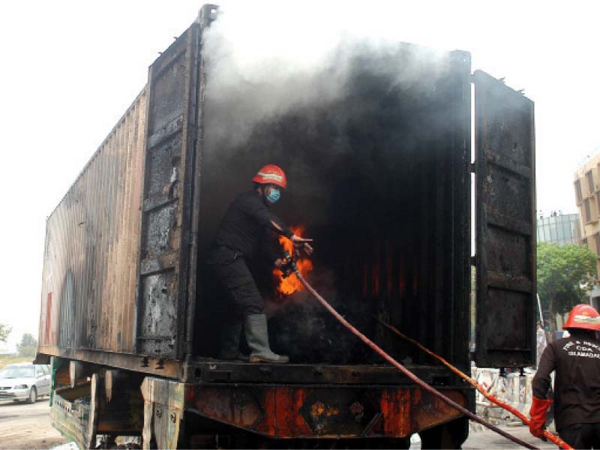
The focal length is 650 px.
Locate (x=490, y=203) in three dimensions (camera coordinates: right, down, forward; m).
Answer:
(1.56, -0.18, 5.32)

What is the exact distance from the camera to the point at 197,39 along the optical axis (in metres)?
4.71

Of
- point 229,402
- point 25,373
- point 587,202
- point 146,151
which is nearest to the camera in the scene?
point 229,402

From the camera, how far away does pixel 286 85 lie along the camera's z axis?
6.65 meters

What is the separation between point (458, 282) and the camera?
538cm

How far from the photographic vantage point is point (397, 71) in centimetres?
603

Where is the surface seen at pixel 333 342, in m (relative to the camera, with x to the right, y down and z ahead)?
(0.35, 1.22, 6.71)

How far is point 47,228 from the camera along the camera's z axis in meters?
12.7

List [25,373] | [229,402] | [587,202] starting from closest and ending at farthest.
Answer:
[229,402] < [25,373] < [587,202]

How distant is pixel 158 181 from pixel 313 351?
8.53 ft

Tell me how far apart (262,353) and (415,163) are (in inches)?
97.4

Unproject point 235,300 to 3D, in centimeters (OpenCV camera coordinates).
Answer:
(-54, 63, 540)

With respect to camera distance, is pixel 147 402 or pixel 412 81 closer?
pixel 147 402

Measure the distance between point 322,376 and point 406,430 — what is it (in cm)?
77

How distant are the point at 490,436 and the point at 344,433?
337 inches

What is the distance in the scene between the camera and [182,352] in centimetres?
439

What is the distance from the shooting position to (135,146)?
6.27 metres

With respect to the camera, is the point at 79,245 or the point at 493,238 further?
the point at 79,245

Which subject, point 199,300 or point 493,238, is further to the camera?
point 199,300

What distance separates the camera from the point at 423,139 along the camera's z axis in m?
6.21

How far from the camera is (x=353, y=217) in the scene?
7.37 m

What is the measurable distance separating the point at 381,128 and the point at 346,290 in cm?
182

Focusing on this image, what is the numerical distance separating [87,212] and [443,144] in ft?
16.3
